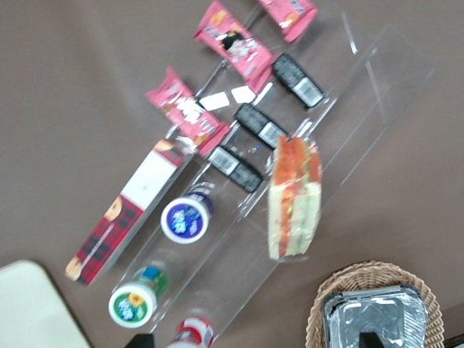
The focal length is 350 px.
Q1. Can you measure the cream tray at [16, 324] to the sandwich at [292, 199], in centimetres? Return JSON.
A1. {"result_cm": 59.5}

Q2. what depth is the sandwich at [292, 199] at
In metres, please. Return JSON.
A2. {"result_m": 0.339}

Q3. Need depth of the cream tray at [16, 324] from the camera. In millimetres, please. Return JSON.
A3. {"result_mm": 615}

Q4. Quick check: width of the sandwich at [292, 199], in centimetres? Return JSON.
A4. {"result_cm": 5.1}

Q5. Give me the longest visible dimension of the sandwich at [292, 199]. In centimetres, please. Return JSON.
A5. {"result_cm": 14.5}

